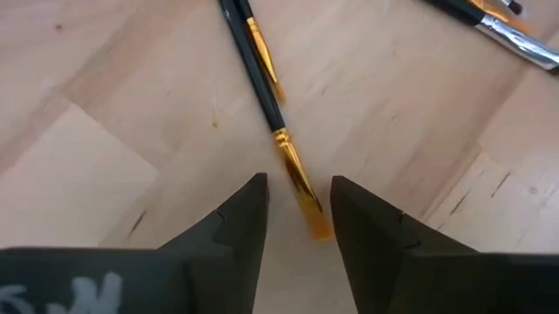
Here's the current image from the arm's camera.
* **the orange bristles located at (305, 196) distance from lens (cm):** 10.7
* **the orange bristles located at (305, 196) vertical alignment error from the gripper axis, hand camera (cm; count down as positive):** -0.4
